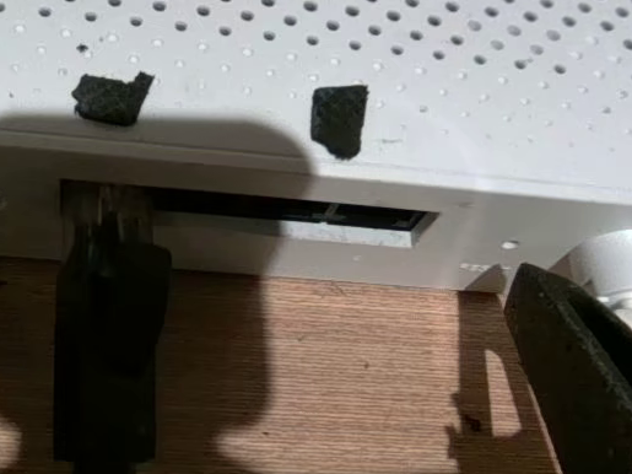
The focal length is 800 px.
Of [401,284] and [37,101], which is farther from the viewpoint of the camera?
[401,284]

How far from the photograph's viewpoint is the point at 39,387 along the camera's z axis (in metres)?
0.120

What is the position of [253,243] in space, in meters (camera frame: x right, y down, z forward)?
(-0.010, 0.001, 0.127)

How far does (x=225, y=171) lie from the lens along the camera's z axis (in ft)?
0.350

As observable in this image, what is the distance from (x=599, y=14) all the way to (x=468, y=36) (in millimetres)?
22

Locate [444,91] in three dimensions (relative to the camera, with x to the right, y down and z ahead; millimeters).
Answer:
(17, -20, 119)

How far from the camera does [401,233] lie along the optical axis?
0.131 metres

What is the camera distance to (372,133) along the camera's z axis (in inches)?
4.45

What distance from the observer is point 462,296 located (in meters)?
0.150

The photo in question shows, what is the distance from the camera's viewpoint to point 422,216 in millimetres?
128

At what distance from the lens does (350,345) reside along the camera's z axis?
0.457ft

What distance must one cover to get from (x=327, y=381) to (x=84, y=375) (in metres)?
0.046

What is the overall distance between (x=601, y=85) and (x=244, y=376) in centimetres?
6.9

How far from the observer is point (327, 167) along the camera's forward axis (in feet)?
0.360

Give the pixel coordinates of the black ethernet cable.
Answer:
(109, 339)

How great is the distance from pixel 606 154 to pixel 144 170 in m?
0.065

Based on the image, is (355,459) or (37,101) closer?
(37,101)
